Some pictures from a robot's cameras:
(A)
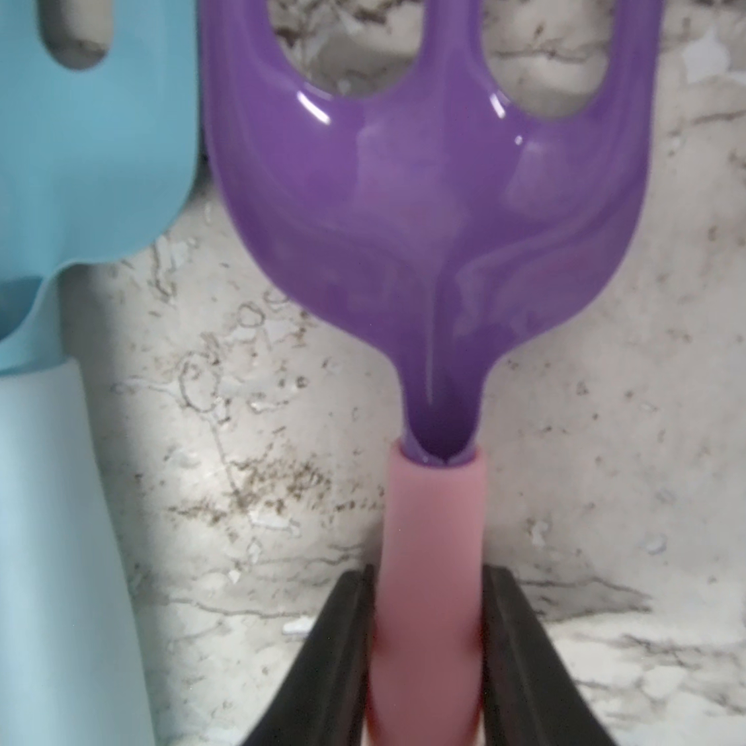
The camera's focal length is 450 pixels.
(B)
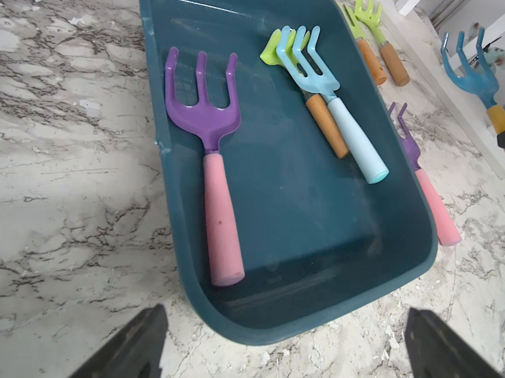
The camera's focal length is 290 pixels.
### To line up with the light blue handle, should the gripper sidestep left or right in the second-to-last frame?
left

